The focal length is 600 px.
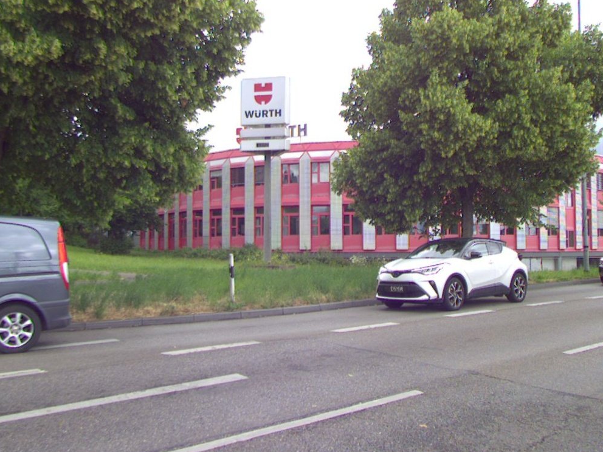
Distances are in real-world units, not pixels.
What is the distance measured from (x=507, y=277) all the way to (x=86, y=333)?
30.2 feet

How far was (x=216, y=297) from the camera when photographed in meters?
12.5

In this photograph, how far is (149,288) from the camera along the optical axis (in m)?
12.3

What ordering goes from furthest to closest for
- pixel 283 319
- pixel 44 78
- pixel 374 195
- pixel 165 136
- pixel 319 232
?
pixel 319 232, pixel 374 195, pixel 165 136, pixel 283 319, pixel 44 78

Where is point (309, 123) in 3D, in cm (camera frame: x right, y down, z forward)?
(56, -695, 4239)

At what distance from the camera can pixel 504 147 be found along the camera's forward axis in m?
17.4

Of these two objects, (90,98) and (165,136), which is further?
(165,136)

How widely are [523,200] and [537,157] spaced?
14.8 ft

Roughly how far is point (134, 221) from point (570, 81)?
36.1m

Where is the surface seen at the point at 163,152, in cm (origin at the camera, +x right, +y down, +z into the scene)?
(-274, -141, 1194)

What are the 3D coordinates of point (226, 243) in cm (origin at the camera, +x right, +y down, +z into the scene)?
(-536, 122, 4318)

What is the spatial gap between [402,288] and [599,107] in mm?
11513

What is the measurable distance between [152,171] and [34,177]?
367cm

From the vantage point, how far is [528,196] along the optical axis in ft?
66.6

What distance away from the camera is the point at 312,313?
485 inches

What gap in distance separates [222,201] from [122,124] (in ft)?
105

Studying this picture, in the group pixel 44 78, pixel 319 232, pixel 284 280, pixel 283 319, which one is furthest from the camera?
pixel 319 232

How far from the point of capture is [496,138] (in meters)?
17.2

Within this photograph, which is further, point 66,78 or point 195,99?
point 195,99

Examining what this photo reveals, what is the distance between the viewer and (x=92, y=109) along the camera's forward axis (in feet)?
42.2

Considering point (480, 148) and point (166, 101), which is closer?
point (166, 101)

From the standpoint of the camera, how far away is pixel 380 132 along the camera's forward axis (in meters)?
19.0

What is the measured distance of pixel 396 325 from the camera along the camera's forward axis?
9.86 meters
